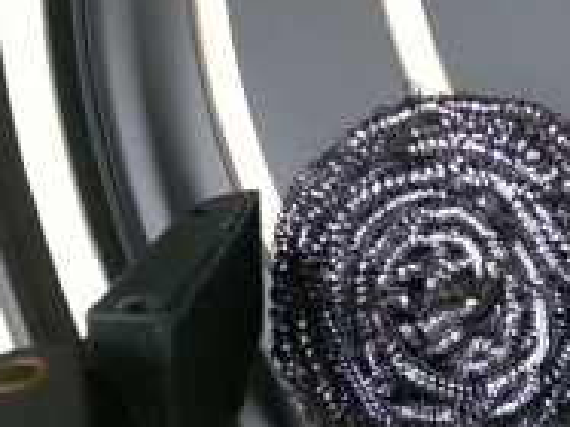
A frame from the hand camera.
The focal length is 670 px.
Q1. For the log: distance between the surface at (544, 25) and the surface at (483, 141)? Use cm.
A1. Approximately 6.4 centimeters

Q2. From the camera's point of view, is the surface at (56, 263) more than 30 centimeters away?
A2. No

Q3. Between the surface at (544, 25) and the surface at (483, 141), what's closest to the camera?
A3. The surface at (483, 141)

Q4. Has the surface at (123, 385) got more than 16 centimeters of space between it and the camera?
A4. No

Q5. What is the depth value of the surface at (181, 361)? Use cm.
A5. Approximately 6.8 centimeters

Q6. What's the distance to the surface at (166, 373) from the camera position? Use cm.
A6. Approximately 6.6 centimeters

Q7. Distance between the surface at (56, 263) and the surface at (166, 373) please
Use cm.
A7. Approximately 9.4 centimeters

